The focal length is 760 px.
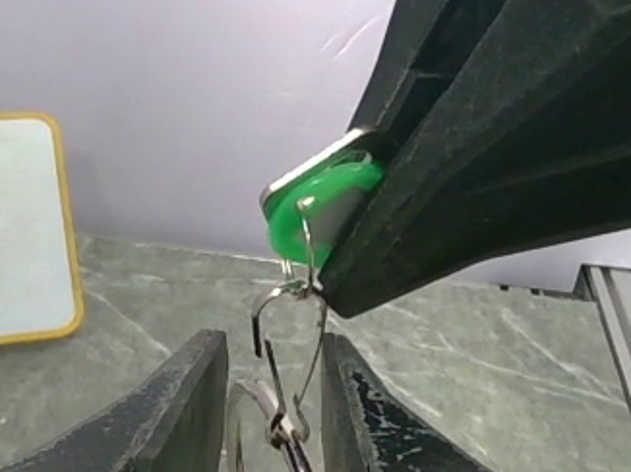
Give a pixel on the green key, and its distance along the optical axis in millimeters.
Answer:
(320, 206), 125 millimeters

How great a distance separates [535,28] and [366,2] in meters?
0.605

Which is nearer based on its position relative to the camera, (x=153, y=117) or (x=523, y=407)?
(x=523, y=407)

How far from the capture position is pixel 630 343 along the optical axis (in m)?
0.633

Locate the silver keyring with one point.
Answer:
[264,471]

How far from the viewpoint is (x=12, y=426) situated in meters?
0.499

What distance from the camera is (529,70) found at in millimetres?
93

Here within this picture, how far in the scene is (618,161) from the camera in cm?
11.9

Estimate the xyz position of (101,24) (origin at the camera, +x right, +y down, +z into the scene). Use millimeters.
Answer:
(-200, -198, 711)

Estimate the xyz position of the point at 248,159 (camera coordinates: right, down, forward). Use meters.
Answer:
(-0.066, -0.075, 0.748)

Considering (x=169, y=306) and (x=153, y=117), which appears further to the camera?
(x=153, y=117)

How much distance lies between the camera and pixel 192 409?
0.360ft

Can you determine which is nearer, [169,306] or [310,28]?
[169,306]

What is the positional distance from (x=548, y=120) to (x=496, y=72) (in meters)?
0.015

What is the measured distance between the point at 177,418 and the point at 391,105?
0.056 meters

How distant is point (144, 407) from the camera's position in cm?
10.1

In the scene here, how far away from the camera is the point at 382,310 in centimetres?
65.6

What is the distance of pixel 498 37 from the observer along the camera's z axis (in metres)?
0.096
